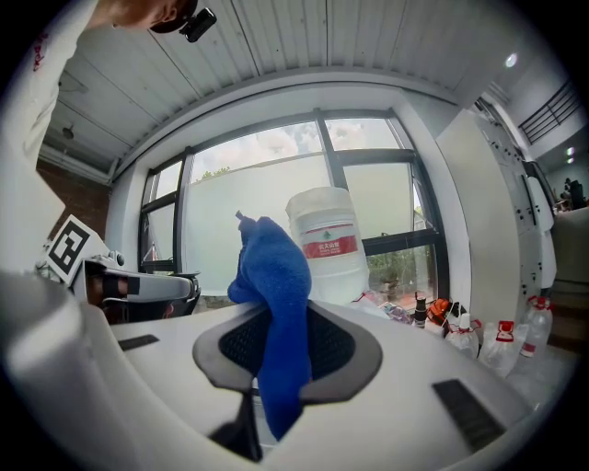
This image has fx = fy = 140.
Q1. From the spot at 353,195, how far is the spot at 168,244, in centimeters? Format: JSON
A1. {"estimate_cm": 216.0}

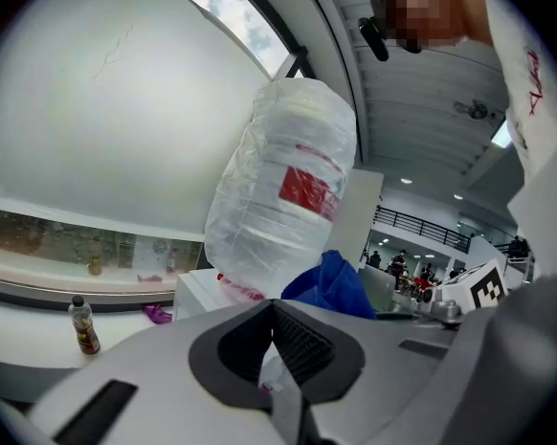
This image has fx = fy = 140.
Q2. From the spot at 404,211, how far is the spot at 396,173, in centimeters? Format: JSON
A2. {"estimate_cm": 527.6}

